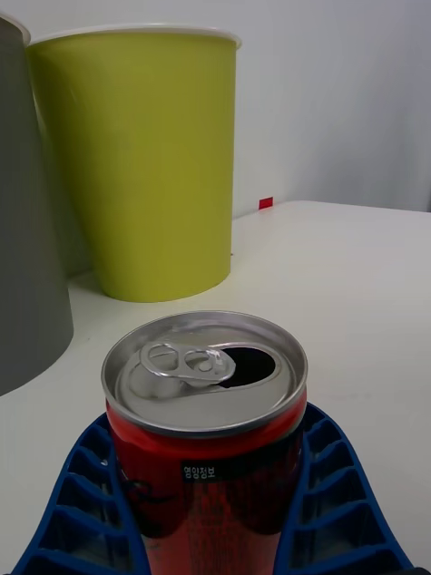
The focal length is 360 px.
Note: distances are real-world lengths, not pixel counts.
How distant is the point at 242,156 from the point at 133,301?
1.177ft

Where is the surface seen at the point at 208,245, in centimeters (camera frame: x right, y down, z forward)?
(-0.7, -4.2, 35.7)

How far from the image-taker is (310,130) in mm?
705

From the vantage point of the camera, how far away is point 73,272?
0.460 meters

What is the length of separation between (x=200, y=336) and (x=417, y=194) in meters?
1.197

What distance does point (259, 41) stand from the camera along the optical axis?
561 millimetres

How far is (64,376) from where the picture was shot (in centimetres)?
26.6

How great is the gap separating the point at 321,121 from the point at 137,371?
75.0 cm

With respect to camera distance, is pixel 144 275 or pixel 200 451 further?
pixel 144 275

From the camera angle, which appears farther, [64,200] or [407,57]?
[407,57]

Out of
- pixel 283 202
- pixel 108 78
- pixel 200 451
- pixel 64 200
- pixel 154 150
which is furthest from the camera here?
pixel 283 202

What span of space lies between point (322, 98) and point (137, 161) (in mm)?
561

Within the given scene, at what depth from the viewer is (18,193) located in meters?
0.229

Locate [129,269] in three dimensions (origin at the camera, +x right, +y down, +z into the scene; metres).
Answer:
(-0.085, -0.017, 0.353)

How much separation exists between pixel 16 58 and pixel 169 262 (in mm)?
190

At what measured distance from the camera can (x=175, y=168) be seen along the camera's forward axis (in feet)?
1.007

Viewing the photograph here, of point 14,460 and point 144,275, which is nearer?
point 14,460

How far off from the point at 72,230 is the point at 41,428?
0.271 meters

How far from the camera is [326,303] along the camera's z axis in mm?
335

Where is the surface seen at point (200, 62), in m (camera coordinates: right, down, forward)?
(-0.012, -0.178, 0.279)

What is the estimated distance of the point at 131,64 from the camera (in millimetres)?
261

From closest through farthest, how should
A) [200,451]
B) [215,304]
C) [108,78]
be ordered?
[200,451] < [108,78] < [215,304]

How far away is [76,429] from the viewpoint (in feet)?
0.713
